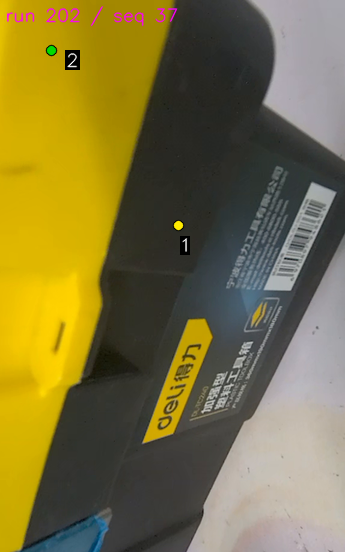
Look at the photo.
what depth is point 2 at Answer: 6.8 cm
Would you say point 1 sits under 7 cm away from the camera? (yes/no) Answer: No
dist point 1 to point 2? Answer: 4.2 cm
